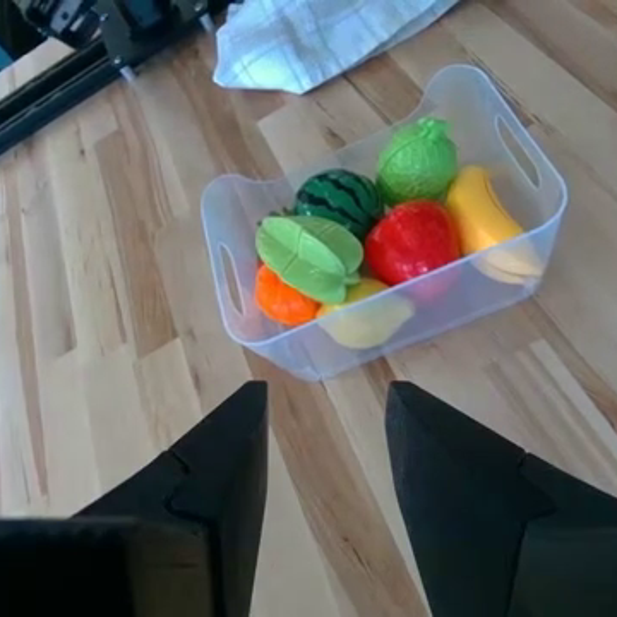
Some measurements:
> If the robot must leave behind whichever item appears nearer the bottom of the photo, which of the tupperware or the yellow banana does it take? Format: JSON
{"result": "the yellow banana"}
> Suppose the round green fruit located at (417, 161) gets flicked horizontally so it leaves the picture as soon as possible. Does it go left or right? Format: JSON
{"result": "right"}
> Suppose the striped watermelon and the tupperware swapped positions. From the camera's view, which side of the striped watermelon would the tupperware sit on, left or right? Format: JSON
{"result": "left"}
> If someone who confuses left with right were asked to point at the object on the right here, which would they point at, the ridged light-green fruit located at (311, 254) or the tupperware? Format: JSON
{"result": "the ridged light-green fruit"}
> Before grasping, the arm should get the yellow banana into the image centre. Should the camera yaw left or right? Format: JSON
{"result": "right"}
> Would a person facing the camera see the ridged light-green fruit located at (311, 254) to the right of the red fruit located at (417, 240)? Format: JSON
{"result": "yes"}
